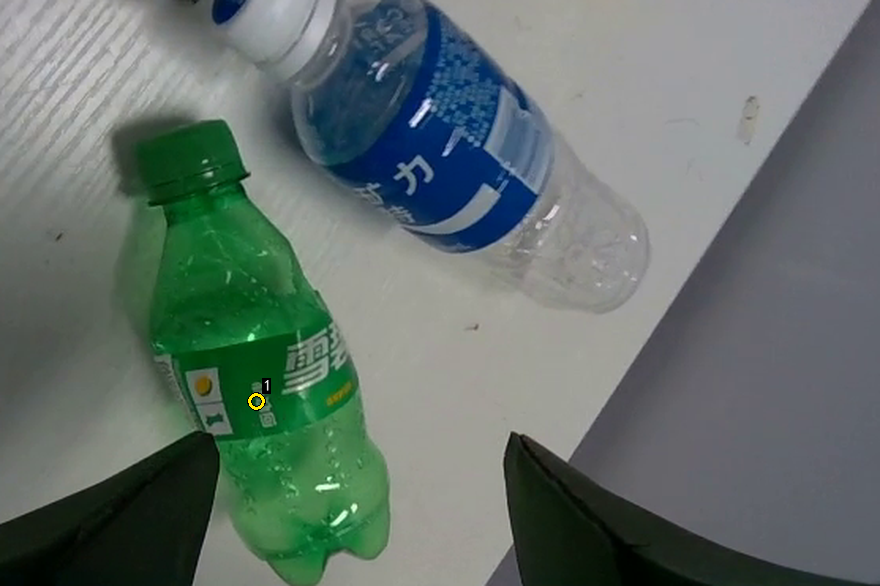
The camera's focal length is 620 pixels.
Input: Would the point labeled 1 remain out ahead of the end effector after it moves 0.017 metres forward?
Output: yes
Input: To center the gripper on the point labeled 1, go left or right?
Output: Hmm, left.
